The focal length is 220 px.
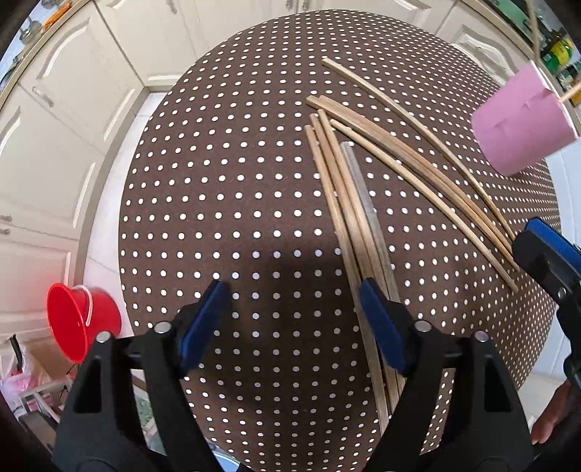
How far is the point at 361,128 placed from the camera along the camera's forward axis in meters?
0.138

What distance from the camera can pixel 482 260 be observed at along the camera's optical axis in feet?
0.424

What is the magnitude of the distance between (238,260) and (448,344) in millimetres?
111

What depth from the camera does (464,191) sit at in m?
0.139

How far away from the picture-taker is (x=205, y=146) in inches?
5.24

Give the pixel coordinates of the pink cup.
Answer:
[523, 123]

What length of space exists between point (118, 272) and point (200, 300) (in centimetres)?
97.1

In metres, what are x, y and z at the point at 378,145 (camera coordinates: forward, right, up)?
(0.141, 0.060, 0.055)

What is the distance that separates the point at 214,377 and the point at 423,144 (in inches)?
8.60

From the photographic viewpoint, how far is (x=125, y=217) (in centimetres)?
12.2

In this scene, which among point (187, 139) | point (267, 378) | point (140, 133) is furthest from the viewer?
point (140, 133)

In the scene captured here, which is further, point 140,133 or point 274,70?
point 140,133

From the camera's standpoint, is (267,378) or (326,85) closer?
(267,378)

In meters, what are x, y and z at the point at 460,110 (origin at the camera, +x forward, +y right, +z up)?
(0.156, 0.170, 0.116)

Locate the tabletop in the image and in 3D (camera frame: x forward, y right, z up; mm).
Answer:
(218, 182), at (130, -44, 26)

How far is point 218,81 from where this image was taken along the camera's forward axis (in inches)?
5.65

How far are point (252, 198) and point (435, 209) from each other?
0.406 feet

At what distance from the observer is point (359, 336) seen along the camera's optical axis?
0.385 ft

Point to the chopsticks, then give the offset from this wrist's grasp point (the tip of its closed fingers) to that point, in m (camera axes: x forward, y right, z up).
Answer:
(349, 203), offset (-0.002, 0.034, 0.047)

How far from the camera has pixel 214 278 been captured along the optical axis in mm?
121
